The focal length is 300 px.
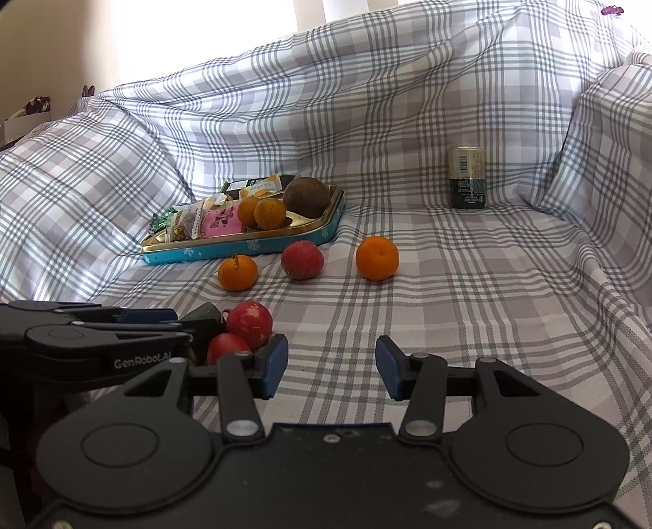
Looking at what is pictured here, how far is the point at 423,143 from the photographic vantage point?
17.48 inches

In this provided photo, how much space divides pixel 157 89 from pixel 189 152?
0.162 metres

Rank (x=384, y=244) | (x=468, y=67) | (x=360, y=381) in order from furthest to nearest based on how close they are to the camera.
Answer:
1. (x=468, y=67)
2. (x=384, y=244)
3. (x=360, y=381)

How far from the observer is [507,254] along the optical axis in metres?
0.291

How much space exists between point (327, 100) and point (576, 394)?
47.4 cm

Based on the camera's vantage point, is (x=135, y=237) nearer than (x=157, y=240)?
No

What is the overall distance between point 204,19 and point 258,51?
0.624 ft

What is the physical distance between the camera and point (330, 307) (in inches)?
10.41

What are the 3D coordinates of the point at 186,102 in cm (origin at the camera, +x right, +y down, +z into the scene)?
(-29.3, -32.6, 49.1)

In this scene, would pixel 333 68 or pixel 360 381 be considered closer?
pixel 360 381

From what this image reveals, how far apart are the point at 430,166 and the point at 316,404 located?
40.9 cm

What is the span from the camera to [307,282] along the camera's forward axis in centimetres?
30.5

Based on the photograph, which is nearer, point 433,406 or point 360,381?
point 433,406

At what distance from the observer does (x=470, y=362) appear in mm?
183

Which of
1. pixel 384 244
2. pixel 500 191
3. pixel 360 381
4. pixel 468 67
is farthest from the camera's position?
pixel 500 191

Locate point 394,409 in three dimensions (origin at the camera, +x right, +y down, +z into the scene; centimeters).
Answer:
(3.6, 8.6, 16.5)

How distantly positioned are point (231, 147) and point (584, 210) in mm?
585

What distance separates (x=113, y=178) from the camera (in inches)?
16.97

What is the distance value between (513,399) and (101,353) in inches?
5.60

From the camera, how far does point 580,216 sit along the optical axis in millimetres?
316

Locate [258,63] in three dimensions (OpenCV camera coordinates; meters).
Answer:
(-0.127, -0.343, 0.421)

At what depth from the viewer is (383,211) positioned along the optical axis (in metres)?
0.432

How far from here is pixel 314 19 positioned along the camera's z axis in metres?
0.413
